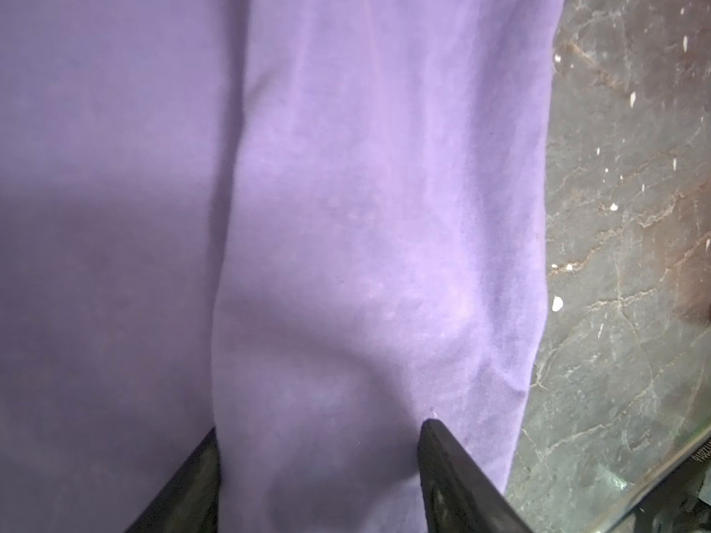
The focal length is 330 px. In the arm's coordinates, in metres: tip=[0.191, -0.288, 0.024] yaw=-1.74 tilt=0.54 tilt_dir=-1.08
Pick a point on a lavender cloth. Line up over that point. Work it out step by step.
Lavender cloth: at (198, 192)
Going straight down, the gripper lands at: (306, 423)
Offset right in the image ≈ -0.029 m
Offset up in the image ≈ 0.067 m
Image right, in the arm's axes = (cos(yaw), sin(yaw)) = (cos(-1.74), sin(-1.74)) = (-0.168, -0.986)
Image up, in the arm's axes = (-sin(yaw), cos(yaw)) = (0.986, -0.168)
Move = offset right × image right + offset up × image up = -0.029 × (-0.168, -0.986) + 0.067 × (0.986, -0.168) = (0.071, 0.017) m
Target = tip + move = (0.191, -0.288) + (0.071, 0.017) = (0.262, -0.271) m
Length of the move = √(0.071² + 0.017²) = 0.073 m
Already lined up (within 0.02 m)? 0.073 ≥ 0.02, so no
